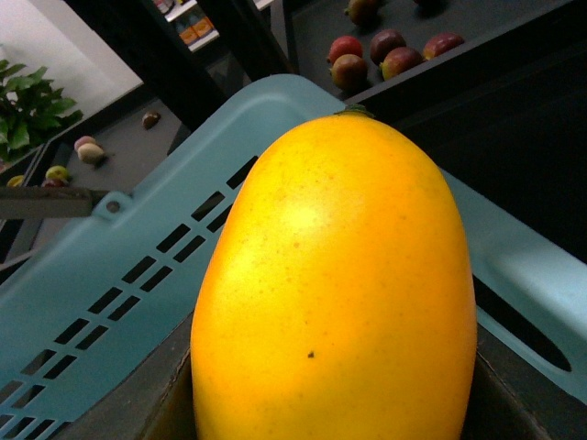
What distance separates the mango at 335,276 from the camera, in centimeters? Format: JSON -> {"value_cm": 6.0}
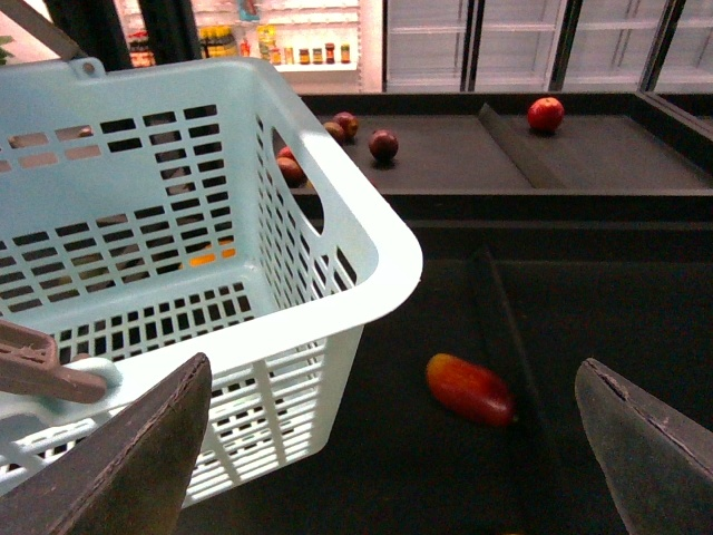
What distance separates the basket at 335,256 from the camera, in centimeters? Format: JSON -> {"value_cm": 23.8}
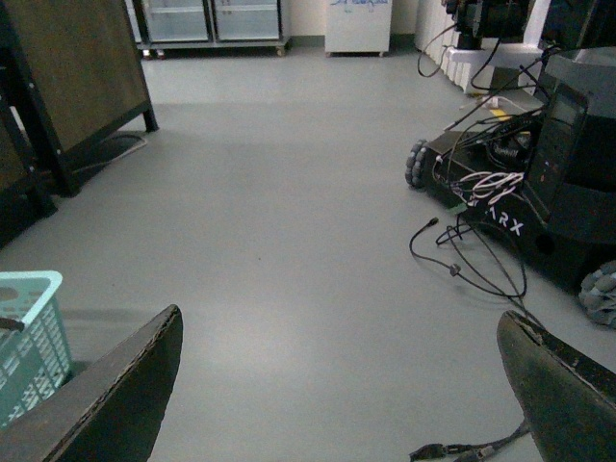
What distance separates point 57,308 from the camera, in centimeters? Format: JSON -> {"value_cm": 63.6}
